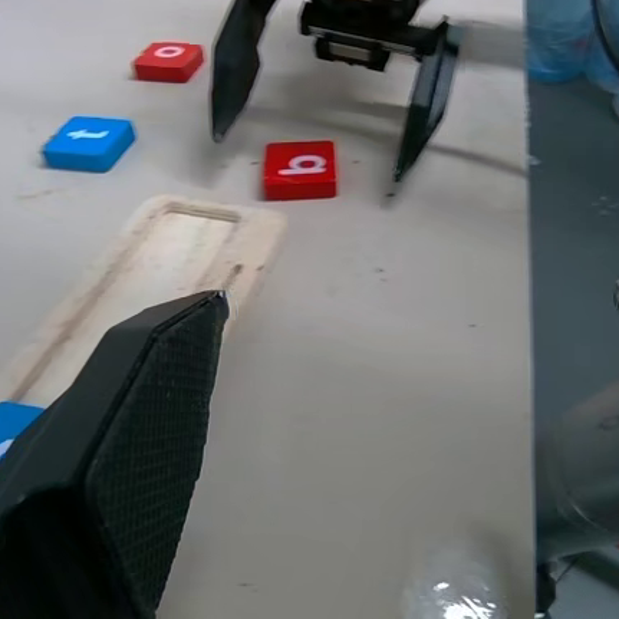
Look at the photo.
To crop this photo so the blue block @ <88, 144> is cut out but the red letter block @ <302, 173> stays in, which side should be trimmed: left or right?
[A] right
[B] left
B
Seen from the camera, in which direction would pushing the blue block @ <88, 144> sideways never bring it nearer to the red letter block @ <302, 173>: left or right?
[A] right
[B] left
B
